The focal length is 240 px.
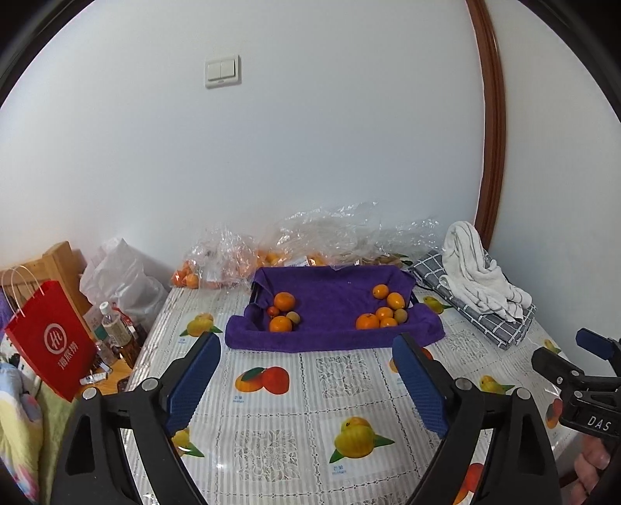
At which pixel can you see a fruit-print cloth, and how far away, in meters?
(295, 392), 0.315 meters

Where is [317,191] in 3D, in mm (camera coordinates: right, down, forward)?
(28, -199, 586)

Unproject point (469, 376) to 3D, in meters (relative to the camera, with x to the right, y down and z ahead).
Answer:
(0.275, 0.180, 0.305)

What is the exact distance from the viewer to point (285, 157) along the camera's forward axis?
0.534 m

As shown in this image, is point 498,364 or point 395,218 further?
point 395,218

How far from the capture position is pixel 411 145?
1.770 ft

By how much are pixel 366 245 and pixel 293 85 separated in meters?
0.436

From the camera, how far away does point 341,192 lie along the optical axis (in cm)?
59.2

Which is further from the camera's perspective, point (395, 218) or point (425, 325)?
point (395, 218)

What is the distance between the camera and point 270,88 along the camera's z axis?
0.441 m

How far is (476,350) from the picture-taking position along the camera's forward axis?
34.8cm

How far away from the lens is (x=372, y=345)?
0.381 meters

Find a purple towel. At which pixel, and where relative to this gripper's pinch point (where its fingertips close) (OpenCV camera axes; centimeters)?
[334, 299], offset (5.8, 2.7, 36.3)

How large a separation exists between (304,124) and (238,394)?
1.871 ft

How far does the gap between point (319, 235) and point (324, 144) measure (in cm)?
23.0

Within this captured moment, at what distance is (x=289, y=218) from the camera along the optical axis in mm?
596

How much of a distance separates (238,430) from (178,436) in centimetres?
8.9

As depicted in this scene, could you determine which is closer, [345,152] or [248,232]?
[345,152]

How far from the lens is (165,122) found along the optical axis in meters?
0.441

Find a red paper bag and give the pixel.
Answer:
[51, 350]
